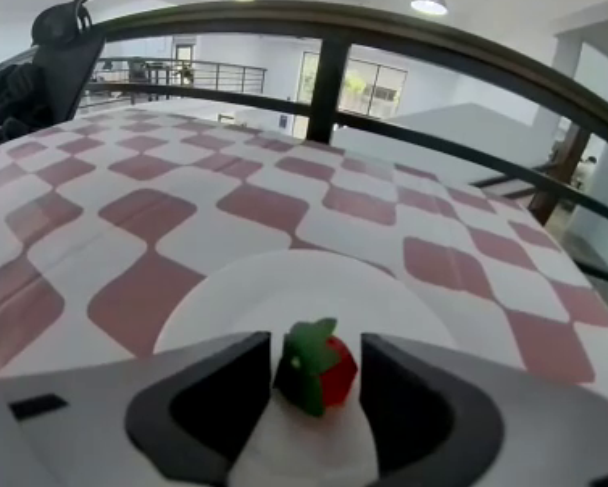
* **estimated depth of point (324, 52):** 41.1 centimeters
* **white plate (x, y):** (266, 287)
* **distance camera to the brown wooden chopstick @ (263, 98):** not in view
